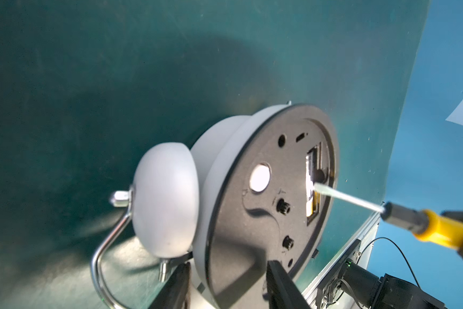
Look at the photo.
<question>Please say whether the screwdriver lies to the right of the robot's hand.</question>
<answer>Yep</answer>
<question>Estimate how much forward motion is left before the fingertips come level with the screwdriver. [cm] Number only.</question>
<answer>1.5</answer>
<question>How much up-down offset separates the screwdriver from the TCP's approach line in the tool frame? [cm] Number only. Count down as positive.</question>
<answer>-0.7</answer>
